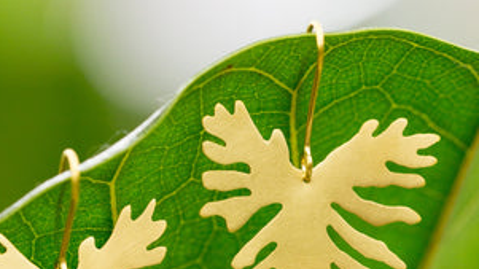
Length of the thin gold wire near (312, 101) (longest side)?
[a] 2 cm
[b] 4 cm
[c] 1 cm
[a] 2 cm
How far does the camera sit from the thin gold wire near (312, 101)?
[a] 53 cm
[b] 18 cm
[c] 89 cm
[d] 31 cm
[b] 18 cm
